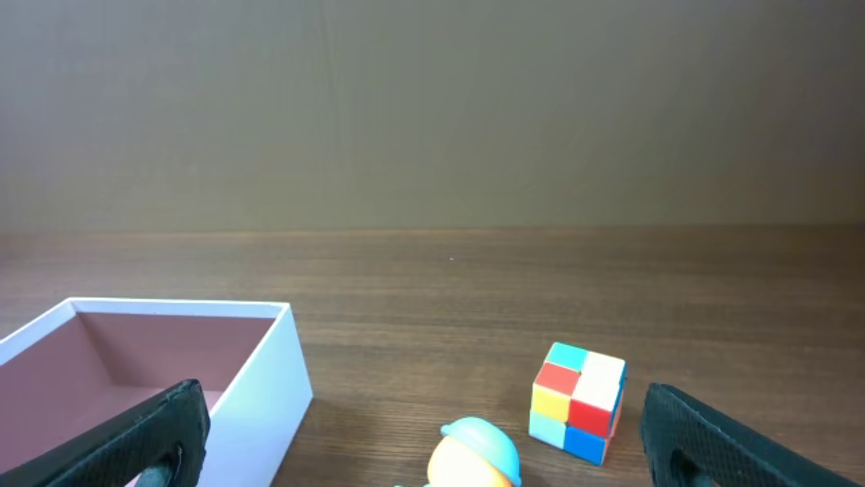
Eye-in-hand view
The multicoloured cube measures 2.1 inches across.
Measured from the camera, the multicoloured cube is 10.9 inches away.
